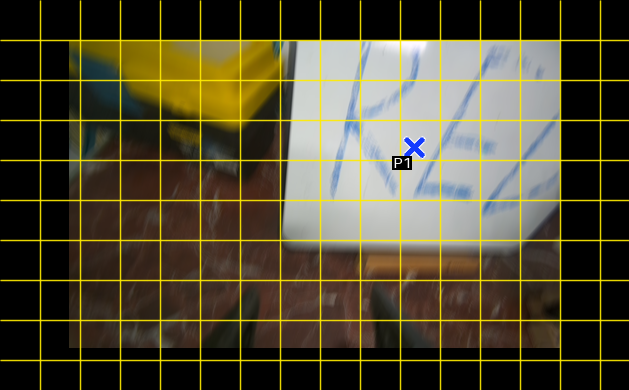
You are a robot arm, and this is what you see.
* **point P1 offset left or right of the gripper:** 10.9 cm right
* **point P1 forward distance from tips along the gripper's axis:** 12.5 cm
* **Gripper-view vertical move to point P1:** Up
